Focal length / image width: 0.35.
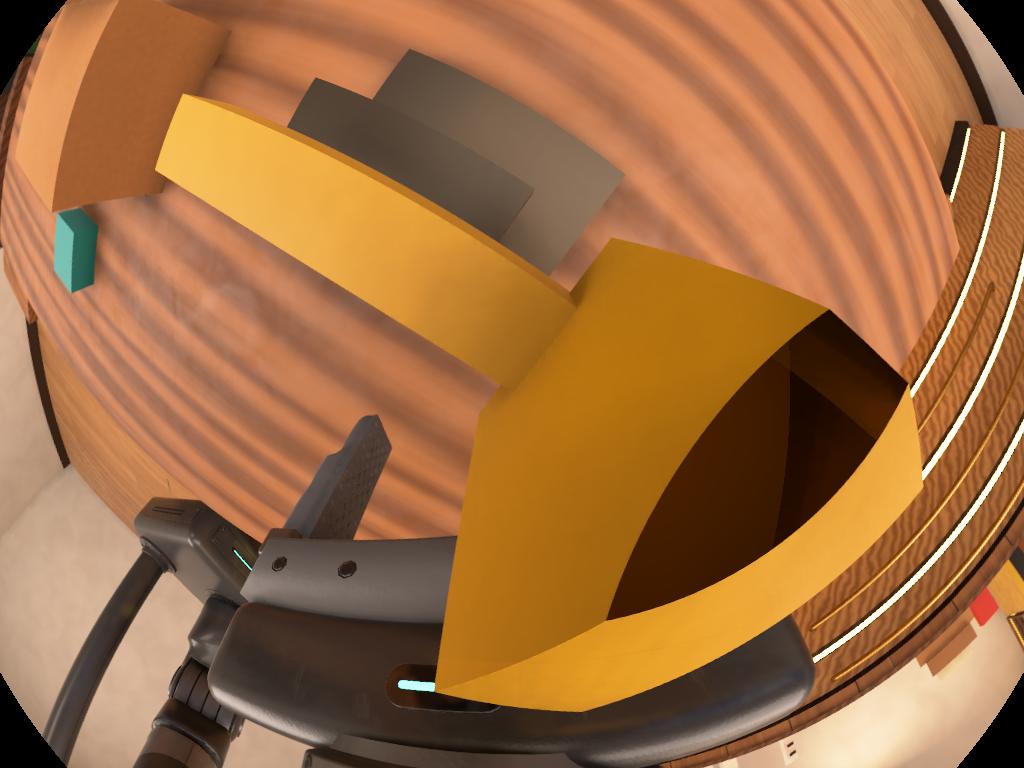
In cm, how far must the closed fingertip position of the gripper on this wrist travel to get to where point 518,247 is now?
8.1

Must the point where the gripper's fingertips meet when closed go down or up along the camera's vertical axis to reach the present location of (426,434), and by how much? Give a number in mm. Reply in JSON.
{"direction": "down", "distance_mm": 24}

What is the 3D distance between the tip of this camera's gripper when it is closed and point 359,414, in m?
0.136

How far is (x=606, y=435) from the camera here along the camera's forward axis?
1.00 inches

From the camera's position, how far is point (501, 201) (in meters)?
0.077

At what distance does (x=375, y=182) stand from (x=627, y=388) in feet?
0.136

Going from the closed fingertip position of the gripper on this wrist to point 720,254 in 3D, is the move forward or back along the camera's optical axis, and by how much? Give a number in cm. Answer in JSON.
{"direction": "forward", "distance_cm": 3.0}

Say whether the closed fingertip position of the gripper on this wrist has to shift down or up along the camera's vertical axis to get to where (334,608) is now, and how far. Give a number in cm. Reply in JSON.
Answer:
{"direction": "down", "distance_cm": 3.1}

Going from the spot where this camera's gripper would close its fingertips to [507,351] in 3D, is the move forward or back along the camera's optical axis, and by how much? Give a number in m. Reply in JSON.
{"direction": "back", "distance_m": 0.103}

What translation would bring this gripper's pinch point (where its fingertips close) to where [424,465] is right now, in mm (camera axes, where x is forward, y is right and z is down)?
(105, -61, 49)

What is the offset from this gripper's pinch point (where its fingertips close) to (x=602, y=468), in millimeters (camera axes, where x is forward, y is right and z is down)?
(-130, 11, -7)

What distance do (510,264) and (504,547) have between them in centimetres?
3.5

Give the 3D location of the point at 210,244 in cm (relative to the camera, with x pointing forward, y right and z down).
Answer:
(18.0, -22.2, -10.3)

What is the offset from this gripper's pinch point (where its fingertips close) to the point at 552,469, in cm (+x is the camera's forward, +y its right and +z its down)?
(-12.4, 0.9, -0.5)

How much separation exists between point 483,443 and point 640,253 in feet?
0.115

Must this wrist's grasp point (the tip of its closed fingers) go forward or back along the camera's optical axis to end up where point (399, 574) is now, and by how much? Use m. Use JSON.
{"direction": "back", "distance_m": 0.095}

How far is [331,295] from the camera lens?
0.659ft

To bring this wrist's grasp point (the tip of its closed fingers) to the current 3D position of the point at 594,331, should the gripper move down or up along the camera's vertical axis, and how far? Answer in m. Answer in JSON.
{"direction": "up", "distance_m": 0.018}

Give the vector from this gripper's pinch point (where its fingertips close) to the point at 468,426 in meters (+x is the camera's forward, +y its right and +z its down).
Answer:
(0.088, -0.025, 0.017)

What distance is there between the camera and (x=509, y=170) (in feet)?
0.486
